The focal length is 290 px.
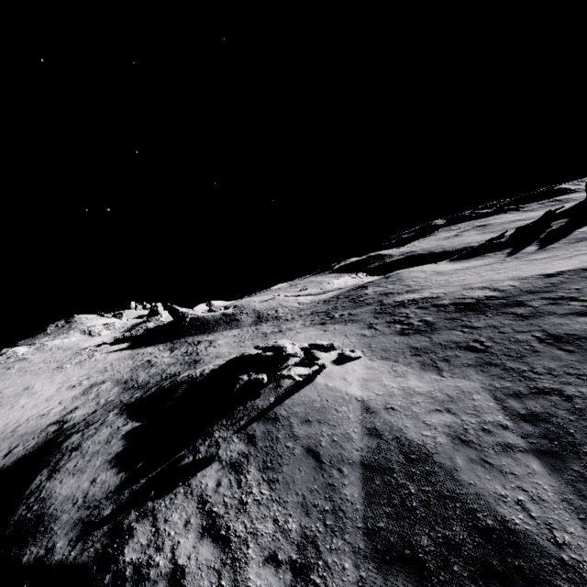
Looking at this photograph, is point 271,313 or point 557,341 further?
point 271,313

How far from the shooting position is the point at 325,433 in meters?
9.42

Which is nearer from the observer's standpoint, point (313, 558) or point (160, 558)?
point (313, 558)

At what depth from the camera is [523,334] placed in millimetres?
11461

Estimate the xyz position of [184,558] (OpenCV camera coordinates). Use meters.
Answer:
(-2.42, 5.90, 6.54)

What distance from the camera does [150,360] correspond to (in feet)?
111

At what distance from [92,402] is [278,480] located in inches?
856

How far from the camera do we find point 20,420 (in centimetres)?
2281

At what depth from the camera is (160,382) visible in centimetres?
2256

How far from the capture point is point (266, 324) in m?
35.8

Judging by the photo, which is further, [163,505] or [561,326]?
[561,326]

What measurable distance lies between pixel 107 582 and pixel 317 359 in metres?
9.88

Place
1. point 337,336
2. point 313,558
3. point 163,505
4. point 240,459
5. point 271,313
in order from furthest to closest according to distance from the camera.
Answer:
point 271,313
point 337,336
point 240,459
point 163,505
point 313,558

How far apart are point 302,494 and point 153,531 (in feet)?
12.3

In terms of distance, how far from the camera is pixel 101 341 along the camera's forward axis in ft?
160

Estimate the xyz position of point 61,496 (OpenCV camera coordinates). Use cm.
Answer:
(-786, 689, 996)

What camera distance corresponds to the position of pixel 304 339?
66.8 ft

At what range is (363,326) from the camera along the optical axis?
1912 cm

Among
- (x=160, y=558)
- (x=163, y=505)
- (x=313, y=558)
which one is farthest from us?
(x=163, y=505)

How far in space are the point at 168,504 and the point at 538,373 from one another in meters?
11.5

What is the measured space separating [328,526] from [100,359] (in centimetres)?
4148

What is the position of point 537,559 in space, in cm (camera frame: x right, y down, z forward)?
(413, 450, 496)

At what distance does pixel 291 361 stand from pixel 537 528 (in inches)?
422
